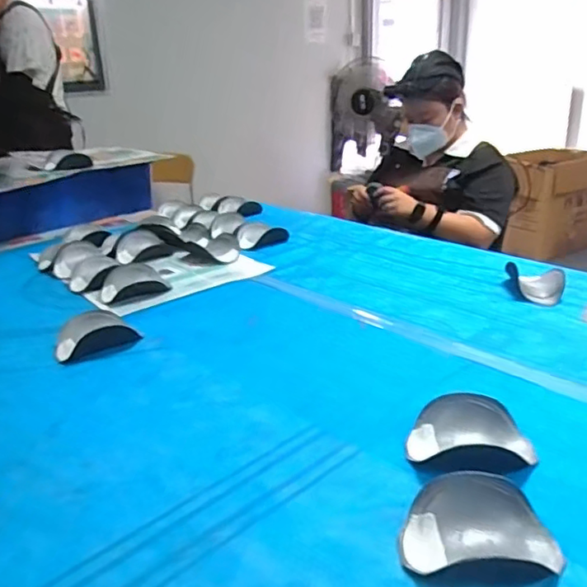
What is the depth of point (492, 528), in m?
0.54
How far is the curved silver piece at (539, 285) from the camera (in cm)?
114.8
